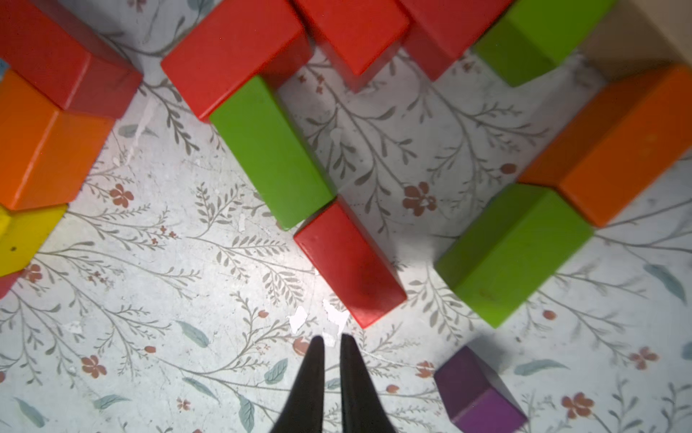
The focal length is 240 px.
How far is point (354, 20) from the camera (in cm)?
9.8
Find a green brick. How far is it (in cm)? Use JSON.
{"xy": [270, 149], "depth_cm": 10.9}
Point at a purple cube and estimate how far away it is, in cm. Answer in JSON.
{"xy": [479, 393], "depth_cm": 12.7}
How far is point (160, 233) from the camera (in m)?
0.152
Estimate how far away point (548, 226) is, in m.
0.108
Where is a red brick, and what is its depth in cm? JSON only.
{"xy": [348, 261], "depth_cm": 11.8}
